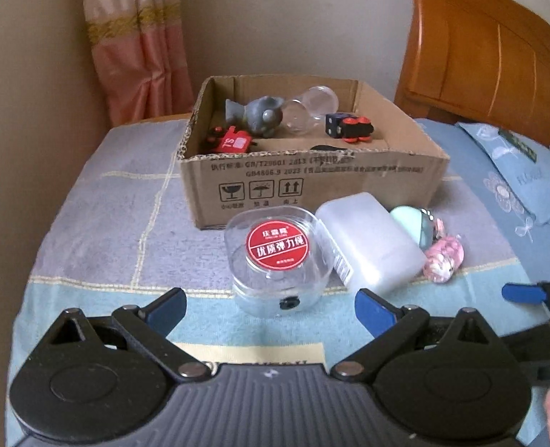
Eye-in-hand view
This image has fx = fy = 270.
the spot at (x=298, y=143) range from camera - 318 mm
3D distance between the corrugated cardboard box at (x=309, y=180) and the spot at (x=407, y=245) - 94 mm
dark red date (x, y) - No dark red date in this image
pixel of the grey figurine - (x=261, y=116)
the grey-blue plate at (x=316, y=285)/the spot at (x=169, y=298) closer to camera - Not in the image
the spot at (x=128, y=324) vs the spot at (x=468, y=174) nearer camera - The spot at (x=128, y=324)
